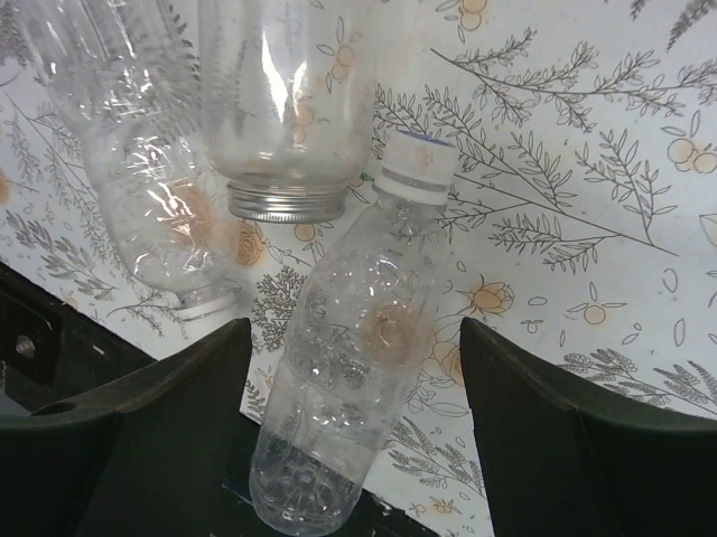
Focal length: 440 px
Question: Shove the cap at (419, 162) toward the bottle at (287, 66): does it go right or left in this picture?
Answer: Left

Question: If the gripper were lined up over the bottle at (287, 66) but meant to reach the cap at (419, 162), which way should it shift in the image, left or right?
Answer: Right

